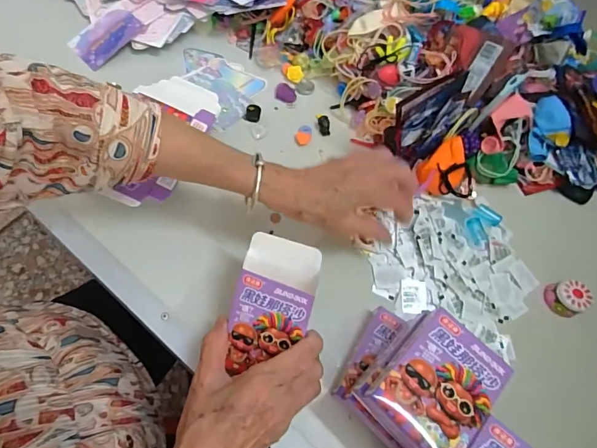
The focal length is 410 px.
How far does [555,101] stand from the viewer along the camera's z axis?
51.2 cm

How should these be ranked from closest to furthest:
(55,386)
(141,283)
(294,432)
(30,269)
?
(55,386), (294,432), (141,283), (30,269)

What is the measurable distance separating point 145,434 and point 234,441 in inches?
5.88

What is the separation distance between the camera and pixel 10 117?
248 mm

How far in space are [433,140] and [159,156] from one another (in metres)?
0.30

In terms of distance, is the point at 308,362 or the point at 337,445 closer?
the point at 308,362

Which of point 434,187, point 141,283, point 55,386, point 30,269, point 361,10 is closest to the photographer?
point 55,386

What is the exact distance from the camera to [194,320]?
1.228ft

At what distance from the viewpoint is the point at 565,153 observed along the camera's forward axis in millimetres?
509

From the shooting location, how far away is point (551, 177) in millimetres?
509

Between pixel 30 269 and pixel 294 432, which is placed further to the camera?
pixel 30 269

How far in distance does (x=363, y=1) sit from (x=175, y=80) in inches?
10.01

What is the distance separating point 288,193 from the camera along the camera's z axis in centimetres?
33.6

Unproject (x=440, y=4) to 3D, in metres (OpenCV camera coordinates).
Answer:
(0.159, -0.251, 0.483)

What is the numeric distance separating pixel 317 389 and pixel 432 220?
0.22 m

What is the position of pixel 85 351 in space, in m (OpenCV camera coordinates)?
(-0.206, 0.123, 0.371)

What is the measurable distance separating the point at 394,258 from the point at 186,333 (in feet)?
0.73

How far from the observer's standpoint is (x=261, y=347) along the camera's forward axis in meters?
0.34

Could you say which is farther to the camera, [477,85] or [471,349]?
[477,85]

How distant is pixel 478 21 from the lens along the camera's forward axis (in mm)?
497

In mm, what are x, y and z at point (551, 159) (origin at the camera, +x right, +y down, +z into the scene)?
(288, -74, 502)

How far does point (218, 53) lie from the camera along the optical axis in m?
0.54

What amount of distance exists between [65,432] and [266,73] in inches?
17.66
